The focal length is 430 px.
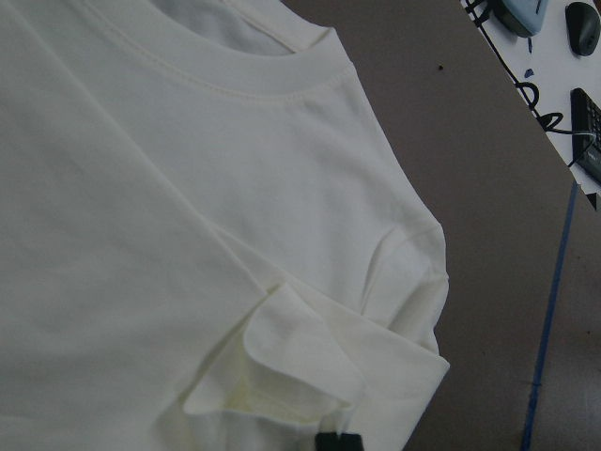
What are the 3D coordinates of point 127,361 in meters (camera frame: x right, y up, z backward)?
(-0.065, -0.051, -0.162)

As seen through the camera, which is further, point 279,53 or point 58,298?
point 279,53

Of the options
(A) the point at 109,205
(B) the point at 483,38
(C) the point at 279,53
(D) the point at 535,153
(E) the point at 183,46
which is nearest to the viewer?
(A) the point at 109,205

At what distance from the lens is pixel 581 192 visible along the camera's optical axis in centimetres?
45.5

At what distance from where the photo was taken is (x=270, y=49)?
22.9cm

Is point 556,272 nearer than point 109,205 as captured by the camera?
No

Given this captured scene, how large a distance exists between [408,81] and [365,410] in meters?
0.213

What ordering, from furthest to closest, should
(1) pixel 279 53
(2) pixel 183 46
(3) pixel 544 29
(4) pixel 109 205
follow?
(3) pixel 544 29 > (1) pixel 279 53 > (2) pixel 183 46 > (4) pixel 109 205

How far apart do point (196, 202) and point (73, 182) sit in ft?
0.160

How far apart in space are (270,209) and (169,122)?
6.2 cm

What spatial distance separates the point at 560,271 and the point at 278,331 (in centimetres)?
32.2

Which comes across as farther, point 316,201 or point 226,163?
point 316,201

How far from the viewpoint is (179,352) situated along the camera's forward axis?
0.175m

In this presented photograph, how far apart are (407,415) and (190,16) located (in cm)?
22.4

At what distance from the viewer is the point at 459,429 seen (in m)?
0.278

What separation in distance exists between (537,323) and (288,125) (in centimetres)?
27.4

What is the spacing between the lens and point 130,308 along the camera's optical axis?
166 mm

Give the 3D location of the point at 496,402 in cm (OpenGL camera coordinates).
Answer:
(13.8, -12.6, -30.6)

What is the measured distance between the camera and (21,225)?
5.84 inches

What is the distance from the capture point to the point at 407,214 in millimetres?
277

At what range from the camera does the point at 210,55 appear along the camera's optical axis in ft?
0.676

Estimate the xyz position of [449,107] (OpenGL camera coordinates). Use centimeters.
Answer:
(11.1, 8.7, -32.6)

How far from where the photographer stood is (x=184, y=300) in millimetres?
180
